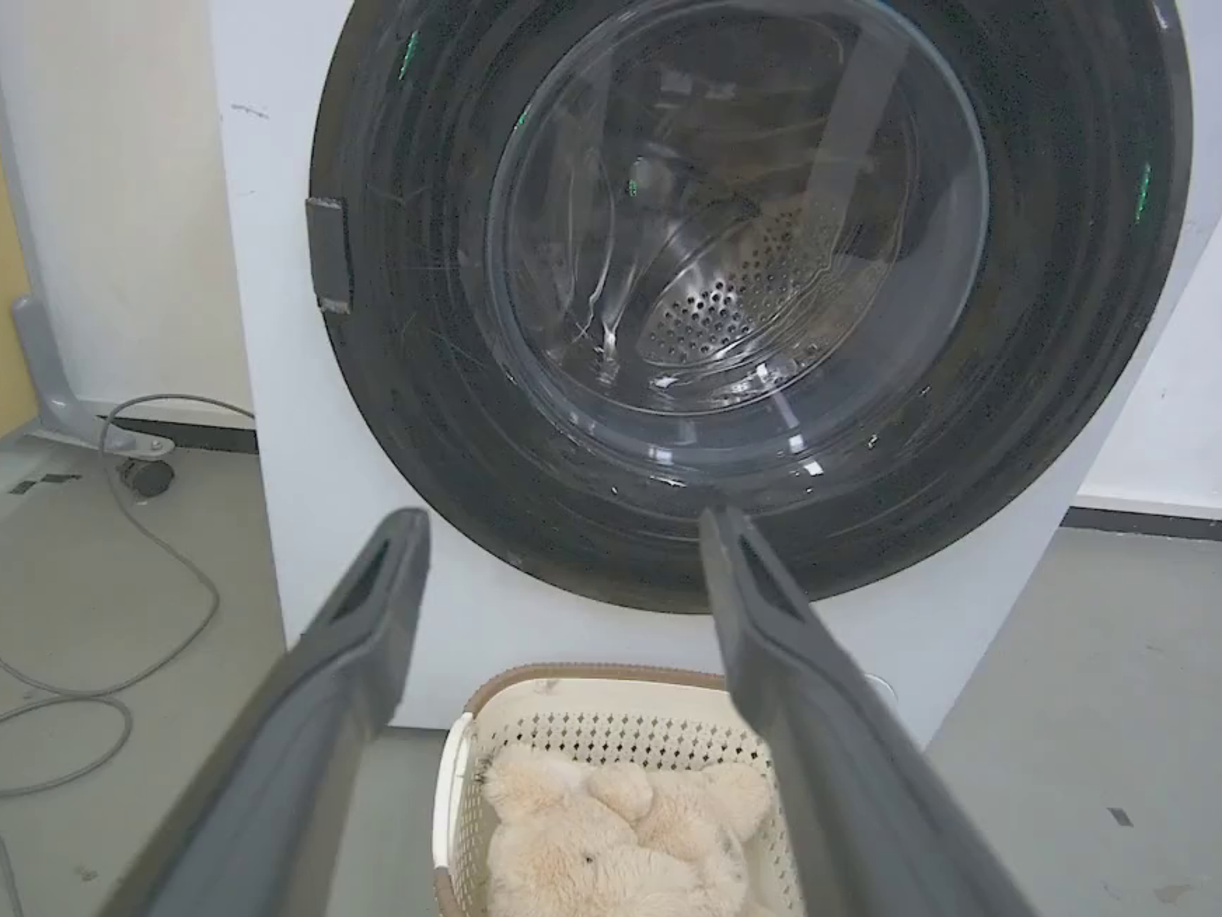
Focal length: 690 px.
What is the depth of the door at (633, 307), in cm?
41.1
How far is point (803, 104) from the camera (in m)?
0.42
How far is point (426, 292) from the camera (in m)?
0.42
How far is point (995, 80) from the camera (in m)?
0.38
